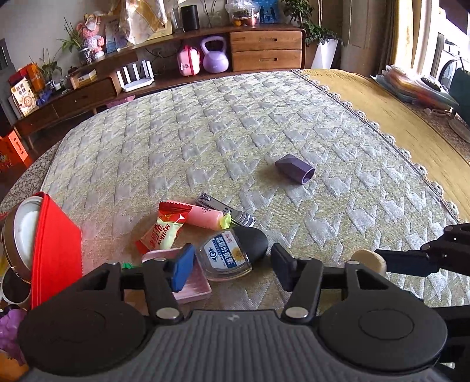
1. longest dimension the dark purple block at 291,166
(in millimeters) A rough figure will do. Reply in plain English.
From one end to the other, the dark purple block at 291,166 is roughly 37 mm.
